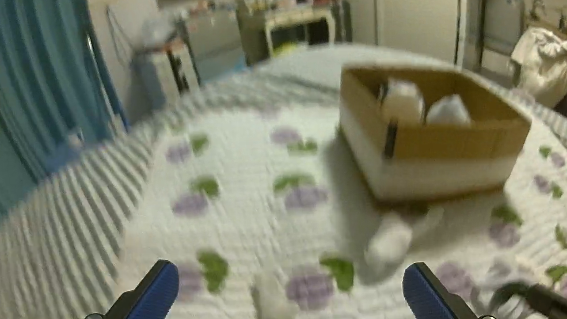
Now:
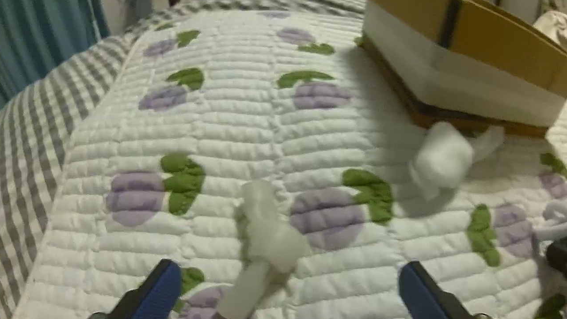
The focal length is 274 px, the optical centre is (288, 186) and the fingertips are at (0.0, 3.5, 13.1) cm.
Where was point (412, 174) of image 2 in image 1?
[365, 257]
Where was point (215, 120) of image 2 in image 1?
[231, 222]
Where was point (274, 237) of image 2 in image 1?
[276, 304]
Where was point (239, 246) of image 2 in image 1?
[255, 312]
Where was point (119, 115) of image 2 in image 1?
[158, 218]
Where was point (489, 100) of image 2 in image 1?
[432, 186]
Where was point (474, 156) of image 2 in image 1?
[413, 237]
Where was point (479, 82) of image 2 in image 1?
[421, 175]
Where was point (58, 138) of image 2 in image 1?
[110, 234]
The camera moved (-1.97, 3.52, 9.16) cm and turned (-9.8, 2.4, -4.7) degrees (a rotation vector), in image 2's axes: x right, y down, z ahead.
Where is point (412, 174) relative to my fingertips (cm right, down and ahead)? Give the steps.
Same point in image 1: (365, 257)
Lens distortion: small
Without the rotation = (365, 257) rotated by (9.8, -2.4, 4.7) degrees = (347, 214)
Disparity in x = 347 - 412 = -65 px
Pixels from centre = 347 - 288 = 59 px
Depth = (focal length * move right - pixels from centre * move ahead) / disparity = (274 * (-1.97) - 59 * 9.16) / (-65) = (-539.78 - 540.44) / (-65) = -1080.22 / (-65) = 16.6 cm
Right of the camera ≈ 8.1 cm
Down from the camera ≈ -0.8 cm
From the fingertips = (right, down, depth) - fingertips = (8.1, -0.8, 16.6) - (0.0, 3.5, 13.1) = (8.1, -4.3, 3.5) cm
Between the fingers? no
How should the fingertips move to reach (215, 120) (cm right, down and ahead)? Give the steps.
Same point in image 1: (231, 222)
Lens distortion: too large to triangulate
Estimated depth ≈ 20.0 cm
Right of the camera ≈ -5.5 cm
Down from the camera ≈ -5.0 cm
From the fingertips = (right, down, depth) - fingertips = (-5.5, -5.0, 20.0) - (0.0, 3.5, 13.1) = (-5.5, -8.5, 6.9) cm
Between the fingers? no
